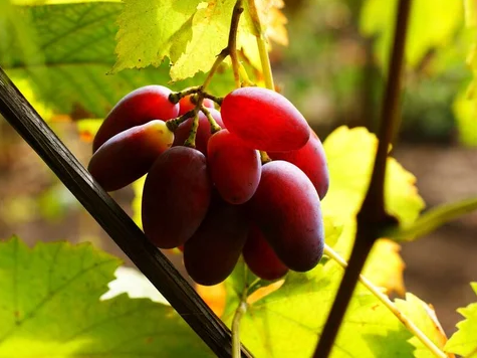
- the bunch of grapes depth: 276 millimetres
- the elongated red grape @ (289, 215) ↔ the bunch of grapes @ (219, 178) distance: 21 millimetres
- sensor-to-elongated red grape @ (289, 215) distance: 274 millimetres
